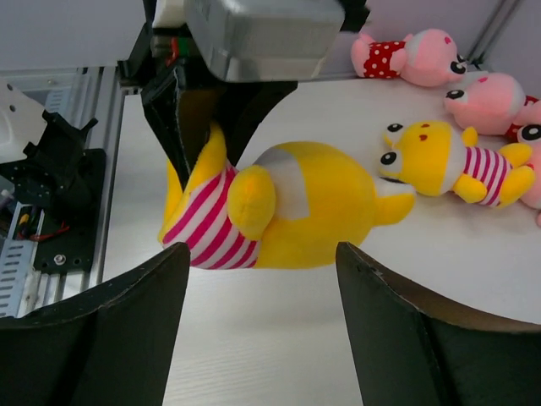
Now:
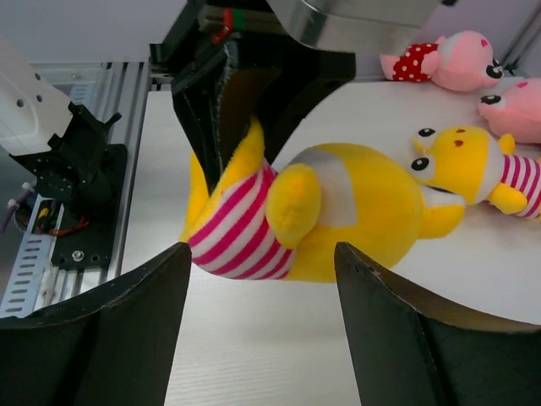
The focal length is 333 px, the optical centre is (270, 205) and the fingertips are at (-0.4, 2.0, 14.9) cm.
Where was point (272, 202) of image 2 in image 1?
[230, 201]
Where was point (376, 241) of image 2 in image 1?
[331, 230]
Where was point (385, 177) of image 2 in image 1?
[336, 172]
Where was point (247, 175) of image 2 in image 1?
[211, 176]
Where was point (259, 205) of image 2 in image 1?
[223, 203]
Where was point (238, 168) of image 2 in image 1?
[203, 171]
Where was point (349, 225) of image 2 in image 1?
[303, 217]
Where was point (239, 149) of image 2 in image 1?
[202, 153]
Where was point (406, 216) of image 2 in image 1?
[358, 206]
